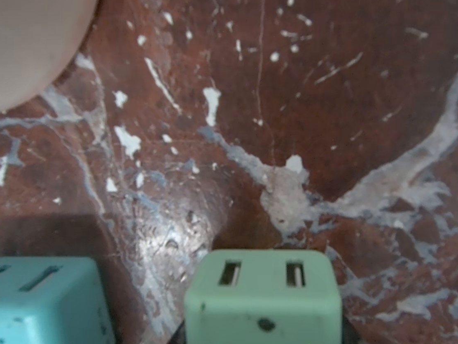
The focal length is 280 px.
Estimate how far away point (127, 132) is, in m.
0.085
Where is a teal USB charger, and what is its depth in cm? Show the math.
Location: (262, 299)
Opposite edges: (185, 331), (341, 331)
Apparent span = 341 - 185 = 156 px
Real span ≈ 3.8 cm
Distance from the camera = focal length × real span / apparent span = 280 × 3.8 / 156 = 6.8 cm
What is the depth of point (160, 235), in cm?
9.3
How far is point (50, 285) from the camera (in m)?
0.081
